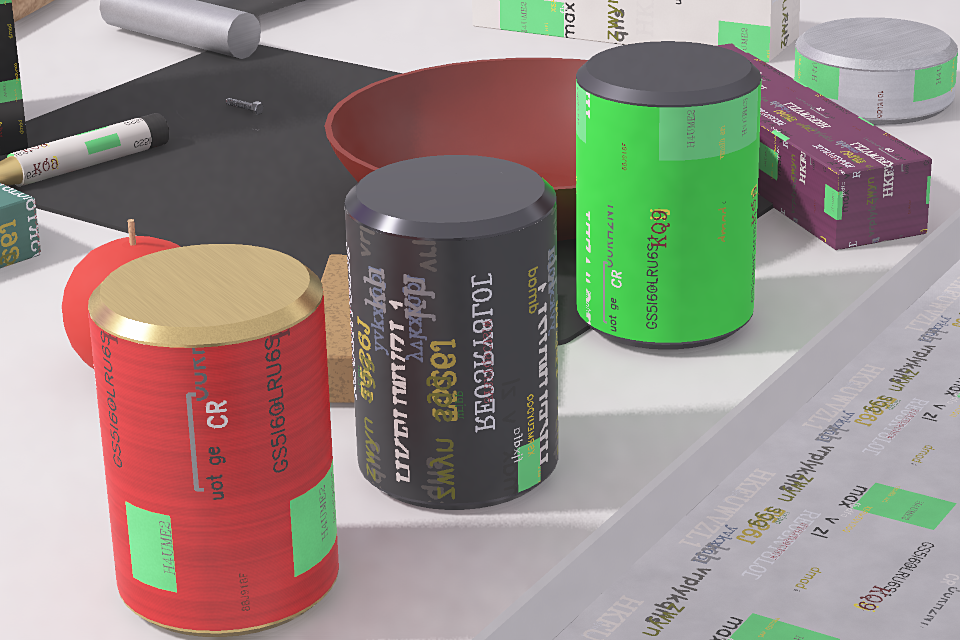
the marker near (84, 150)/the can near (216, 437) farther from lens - the marker
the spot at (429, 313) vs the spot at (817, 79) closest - the spot at (429, 313)
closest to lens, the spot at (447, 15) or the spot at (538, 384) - the spot at (538, 384)
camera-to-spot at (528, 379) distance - 0.764 meters
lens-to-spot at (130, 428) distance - 0.679 meters
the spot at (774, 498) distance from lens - 2.202 meters
